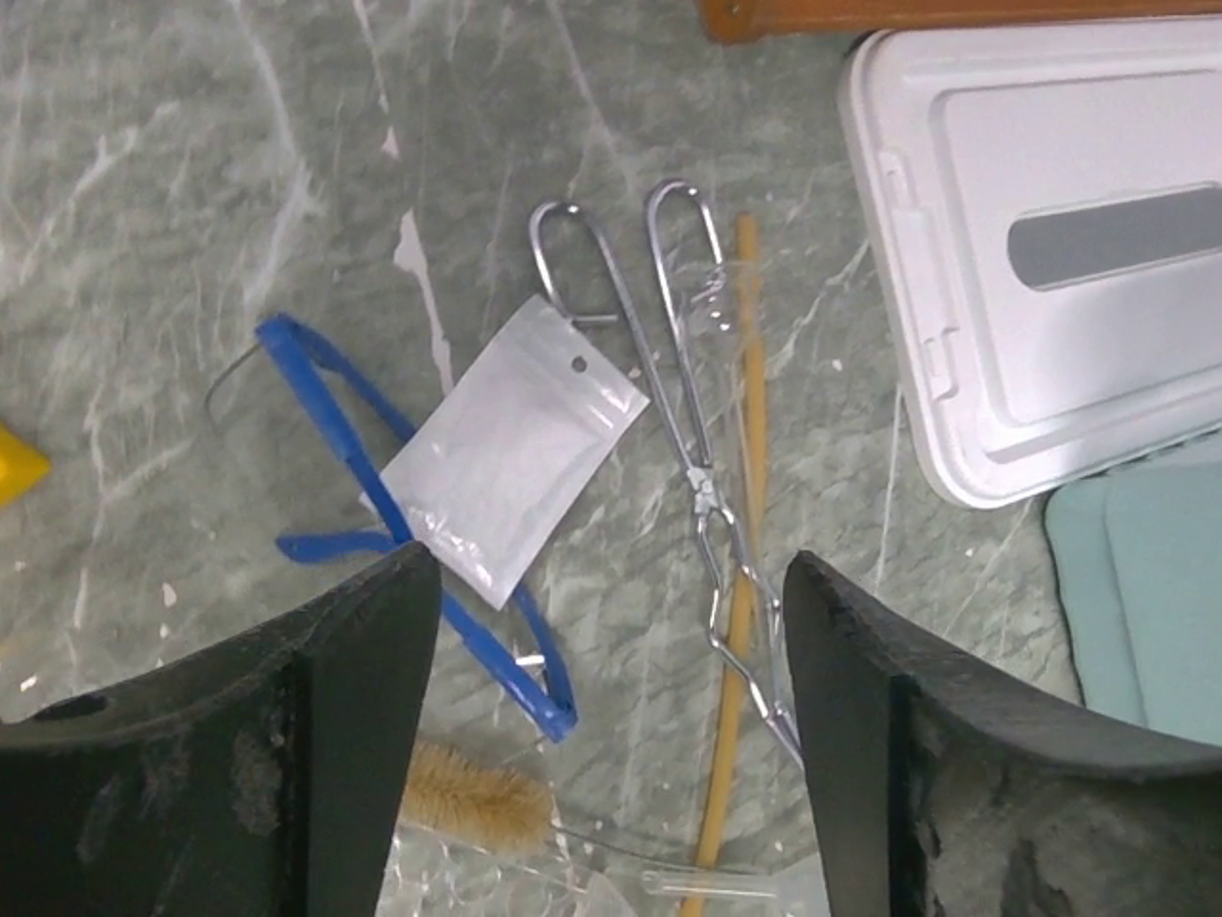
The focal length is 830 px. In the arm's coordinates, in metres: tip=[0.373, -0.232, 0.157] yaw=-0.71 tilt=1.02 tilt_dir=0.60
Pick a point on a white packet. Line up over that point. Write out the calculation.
White packet: pixel (491, 472)
Spot straight below the gripper: (460, 543)
Error right in the image: about 0.010 m
Error up in the image: about 0.025 m
Image right, in the arm's axes = (cos(yaw), sin(yaw)) = (cos(-0.71), sin(-0.71)) = (0.758, -0.652)
Image up, in the arm's axes = (-sin(yaw), cos(yaw)) = (0.652, 0.758)
Move = error right * image right + error up * image up = 0.010 * (0.758, -0.652) + 0.025 * (0.652, 0.758) = (0.024, 0.012) m
Target = tip + move = (0.373, -0.232) + (0.024, 0.012) = (0.397, -0.220) m
Length of the move = sqrt(0.024^2 + 0.012^2) = 0.027 m
Lined up to begin with (within 0.02 m)? 0.027 >= 0.02, so no
